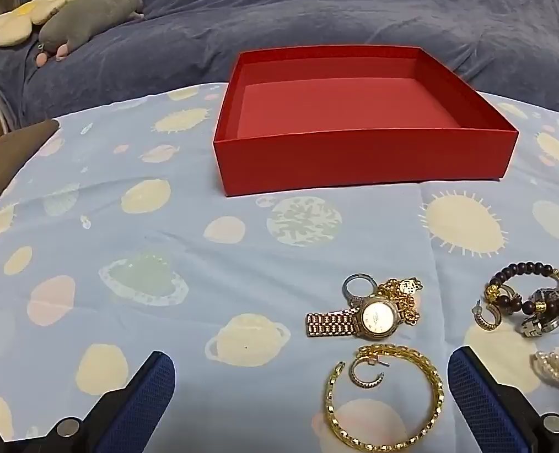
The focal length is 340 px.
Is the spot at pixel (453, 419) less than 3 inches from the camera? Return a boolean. false
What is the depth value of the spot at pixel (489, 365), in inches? 5.7 inches
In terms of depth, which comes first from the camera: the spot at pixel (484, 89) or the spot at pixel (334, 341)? the spot at pixel (334, 341)
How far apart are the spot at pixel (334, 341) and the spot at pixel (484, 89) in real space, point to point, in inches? 34.2 inches
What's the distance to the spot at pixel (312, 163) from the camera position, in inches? 9.6 inches
